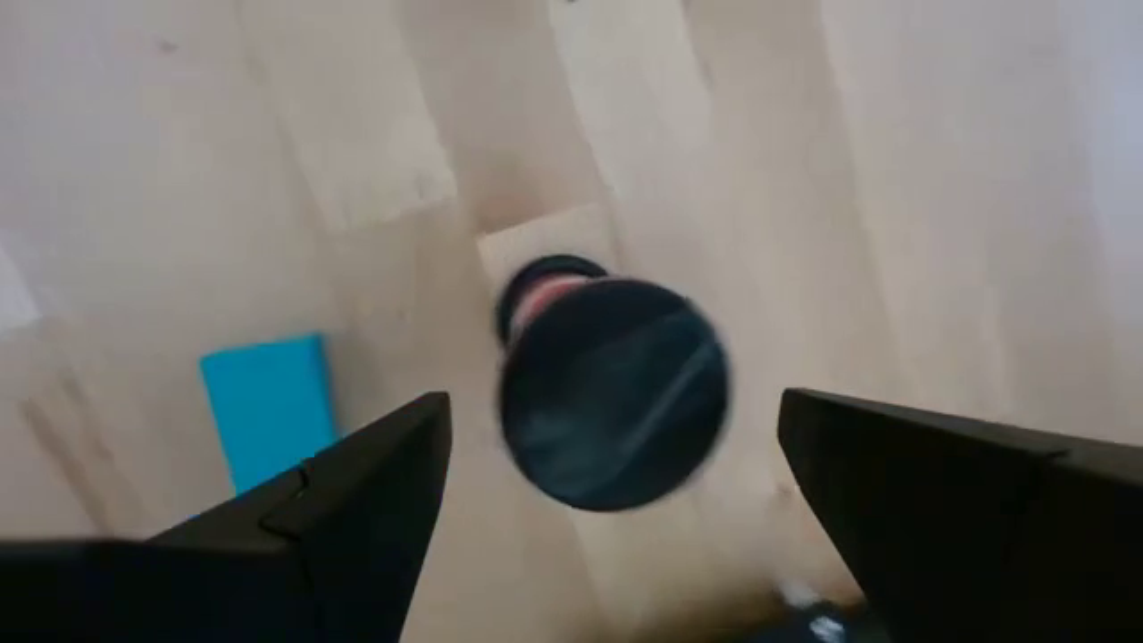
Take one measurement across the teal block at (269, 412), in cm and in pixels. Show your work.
Real size ≈ 3.6 cm
Edge pixels: (216, 425), (331, 398)
Apparent size = √((331 − 216)² + (425 − 398)²) = 118 px
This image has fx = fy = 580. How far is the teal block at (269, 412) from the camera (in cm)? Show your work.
Depth = focal length × real size / apparent size = 580 × 3.6 / 118 = 17.7 cm
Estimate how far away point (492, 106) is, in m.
0.196
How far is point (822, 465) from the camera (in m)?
0.094
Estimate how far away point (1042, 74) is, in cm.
21.9
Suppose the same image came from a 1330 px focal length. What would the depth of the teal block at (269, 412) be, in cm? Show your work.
Depth = focal length × real size / apparent size = 1330 × 3.6 / 118 = 40.6 cm
